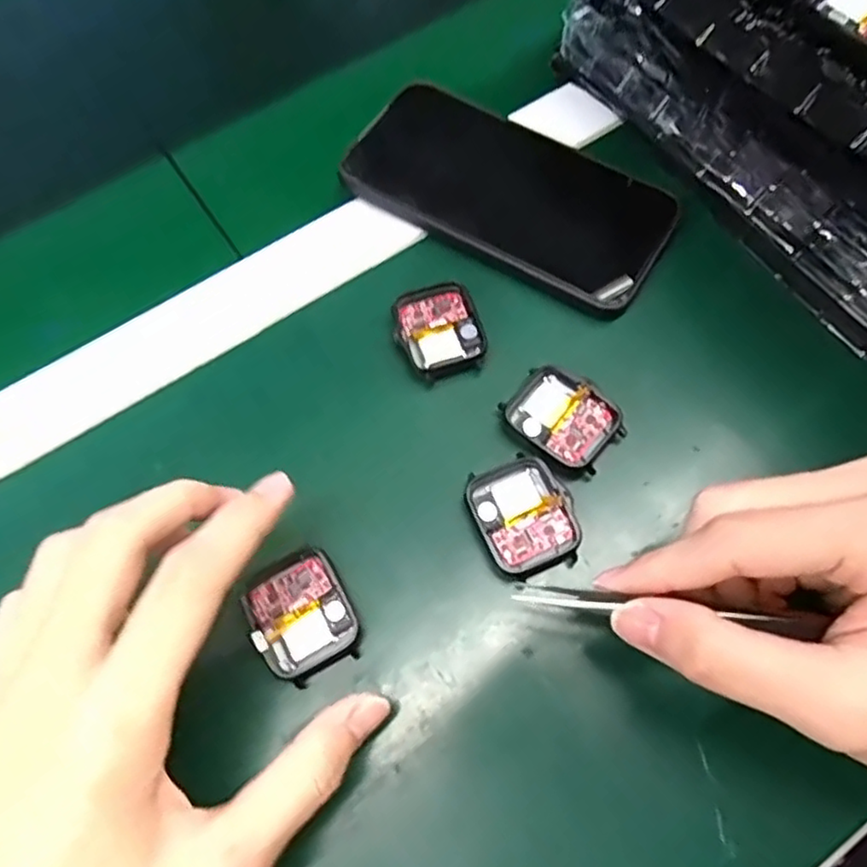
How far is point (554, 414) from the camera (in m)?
0.28
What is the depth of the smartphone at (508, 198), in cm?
33.1
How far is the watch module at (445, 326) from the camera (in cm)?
30.7
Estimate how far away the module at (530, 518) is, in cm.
27.0
